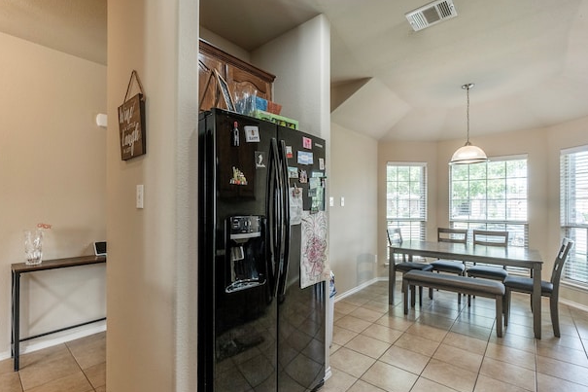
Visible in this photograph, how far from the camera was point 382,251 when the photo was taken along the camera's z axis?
4916 mm

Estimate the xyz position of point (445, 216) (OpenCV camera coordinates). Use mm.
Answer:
(2603, 351, 4962)

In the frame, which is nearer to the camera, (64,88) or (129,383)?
(129,383)

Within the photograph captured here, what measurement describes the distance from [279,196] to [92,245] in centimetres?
229

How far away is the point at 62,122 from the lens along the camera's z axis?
8.81 ft

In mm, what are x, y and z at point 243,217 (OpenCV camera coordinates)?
(-249, 106, 1447)

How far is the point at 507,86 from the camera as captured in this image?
354 centimetres

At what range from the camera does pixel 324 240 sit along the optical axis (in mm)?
2020

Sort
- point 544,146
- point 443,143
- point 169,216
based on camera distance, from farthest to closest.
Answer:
point 443,143
point 544,146
point 169,216

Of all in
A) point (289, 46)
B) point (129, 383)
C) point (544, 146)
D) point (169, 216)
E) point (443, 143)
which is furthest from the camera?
point (443, 143)

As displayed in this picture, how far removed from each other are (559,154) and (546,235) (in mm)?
1144

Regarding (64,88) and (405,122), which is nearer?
(64,88)

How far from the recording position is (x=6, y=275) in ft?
7.88

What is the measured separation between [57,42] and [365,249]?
14.2ft

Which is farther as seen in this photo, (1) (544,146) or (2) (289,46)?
(1) (544,146)

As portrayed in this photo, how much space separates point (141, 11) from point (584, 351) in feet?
13.7

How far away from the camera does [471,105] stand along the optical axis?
14.0 feet

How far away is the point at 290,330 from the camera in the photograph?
5.69 feet

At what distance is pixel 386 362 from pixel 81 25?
3582mm

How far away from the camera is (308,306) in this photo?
74.3 inches

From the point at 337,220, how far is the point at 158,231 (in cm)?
280

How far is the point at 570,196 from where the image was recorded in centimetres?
380

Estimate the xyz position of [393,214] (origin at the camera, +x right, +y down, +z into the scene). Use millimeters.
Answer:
(1711, 319, 4999)
